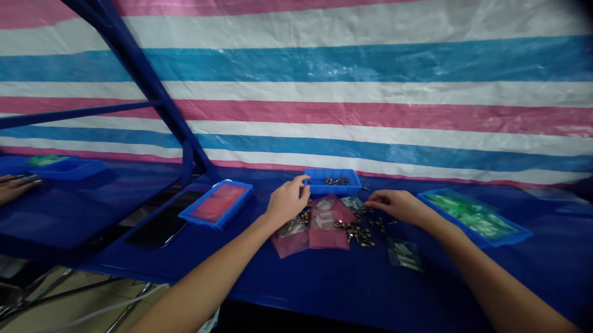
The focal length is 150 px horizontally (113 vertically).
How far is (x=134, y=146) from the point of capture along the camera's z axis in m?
0.576

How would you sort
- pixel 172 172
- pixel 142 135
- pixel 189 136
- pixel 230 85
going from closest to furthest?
pixel 230 85 < pixel 189 136 < pixel 142 135 < pixel 172 172

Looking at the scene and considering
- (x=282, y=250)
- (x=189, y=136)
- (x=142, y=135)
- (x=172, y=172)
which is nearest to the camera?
(x=282, y=250)

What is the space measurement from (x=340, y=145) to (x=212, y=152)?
0.449 m

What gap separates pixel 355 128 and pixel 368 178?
0.751ft

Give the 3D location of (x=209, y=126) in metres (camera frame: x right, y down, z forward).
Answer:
(-0.265, -0.169, 0.447)

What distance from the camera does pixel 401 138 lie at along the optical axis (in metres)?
0.407

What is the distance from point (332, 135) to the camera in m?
0.438

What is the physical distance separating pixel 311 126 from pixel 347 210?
32.0cm

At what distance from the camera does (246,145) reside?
1.600ft

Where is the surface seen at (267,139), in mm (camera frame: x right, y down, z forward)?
(-90, -120, 475)

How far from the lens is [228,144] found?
0.486 metres

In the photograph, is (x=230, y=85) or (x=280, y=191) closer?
(x=280, y=191)

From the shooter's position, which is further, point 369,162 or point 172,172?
point 172,172

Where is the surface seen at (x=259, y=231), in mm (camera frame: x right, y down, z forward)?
(-67, 153, 266)

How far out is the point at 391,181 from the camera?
0.488 meters

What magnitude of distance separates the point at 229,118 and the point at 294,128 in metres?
0.196

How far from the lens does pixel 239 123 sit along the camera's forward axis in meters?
0.441

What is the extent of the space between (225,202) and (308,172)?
0.252 m

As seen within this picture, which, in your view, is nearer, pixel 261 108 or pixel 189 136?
pixel 261 108

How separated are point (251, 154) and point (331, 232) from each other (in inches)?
15.44

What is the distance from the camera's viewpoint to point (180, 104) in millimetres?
411

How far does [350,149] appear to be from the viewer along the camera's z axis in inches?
18.06
